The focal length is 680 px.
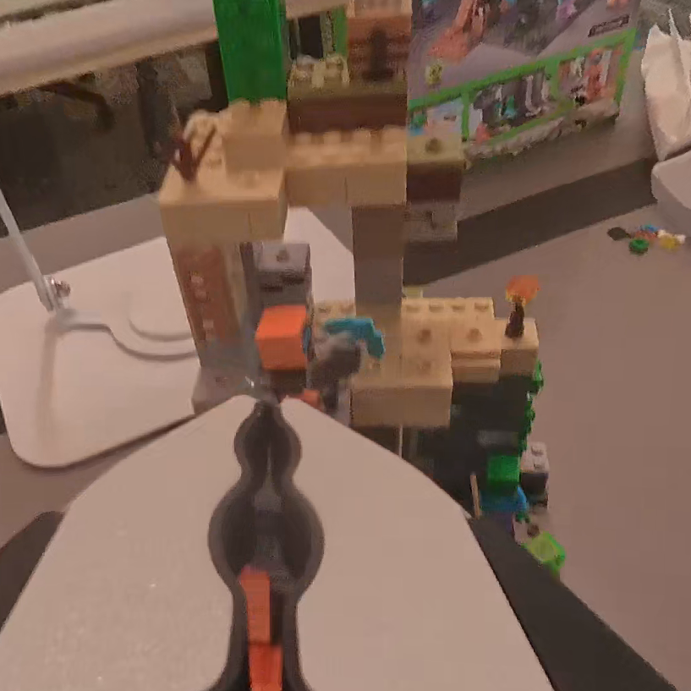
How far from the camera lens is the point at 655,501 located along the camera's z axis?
30.4 centimetres

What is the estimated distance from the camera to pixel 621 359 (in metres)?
0.37

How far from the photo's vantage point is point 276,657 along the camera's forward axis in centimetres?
24.8

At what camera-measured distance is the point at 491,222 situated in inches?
18.53

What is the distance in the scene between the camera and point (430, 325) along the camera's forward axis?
0.24 m

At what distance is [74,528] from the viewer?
0.280ft

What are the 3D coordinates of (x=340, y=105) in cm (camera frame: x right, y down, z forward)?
(-0.3, -6.2, 19.9)

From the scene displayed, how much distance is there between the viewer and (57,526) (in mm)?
86

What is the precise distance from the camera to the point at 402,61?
0.629 ft

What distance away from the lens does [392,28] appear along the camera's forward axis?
0.19 meters

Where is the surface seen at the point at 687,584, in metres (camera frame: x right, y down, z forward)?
(0.134, 0.098, 0.274)
